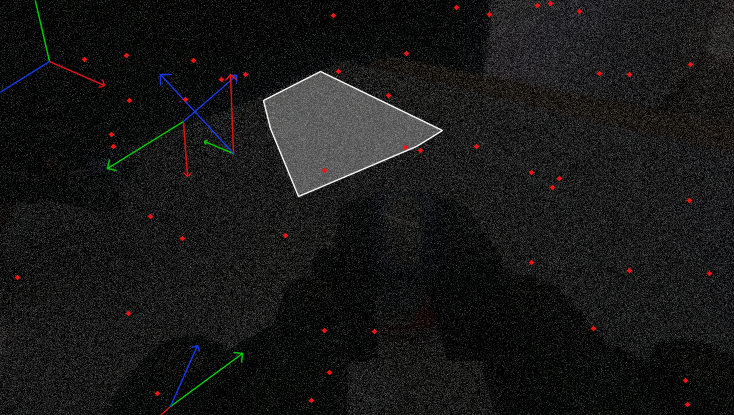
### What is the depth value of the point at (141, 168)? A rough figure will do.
42 cm

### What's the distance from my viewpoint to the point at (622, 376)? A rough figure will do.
5 cm

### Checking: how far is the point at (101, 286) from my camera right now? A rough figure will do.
28 cm

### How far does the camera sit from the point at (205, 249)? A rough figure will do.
30 cm

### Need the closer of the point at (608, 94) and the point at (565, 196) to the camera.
The point at (565, 196)

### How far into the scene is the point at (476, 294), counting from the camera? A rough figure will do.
7 cm

